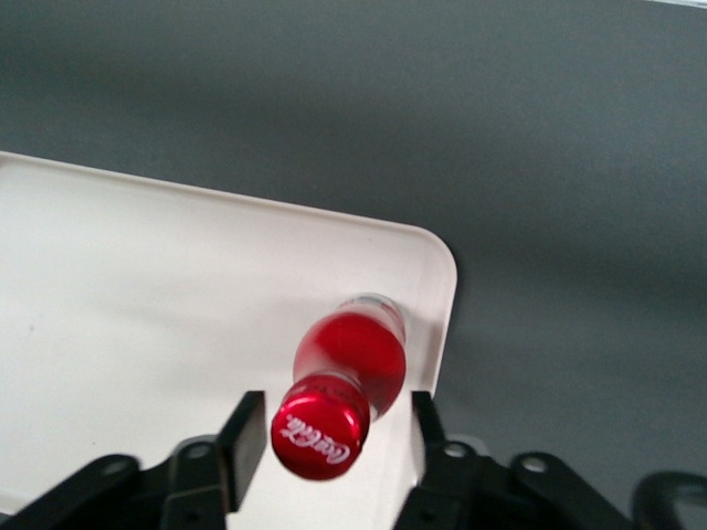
Would the spot at (256, 136) be more than 0.13 m from the camera in this shot? True or false?

true

Pick the farther one: the spot at (221, 454) or the spot at (512, 297).

spot at (512, 297)

please estimate depth for the spot at (75, 241)
Give it in meters. Number only.

0.32

Estimate depth: the spot at (560, 279). Give it in meters. Number only.

0.29

i need the depth for the spot at (683, 112)
Give it in meters. Number only.

0.29

the depth at the spot at (639, 405), in meters? Number only.

0.29

what's the real distance the spot at (560, 279) to the spot at (512, 297)
Give it in meters. Number only.

0.04

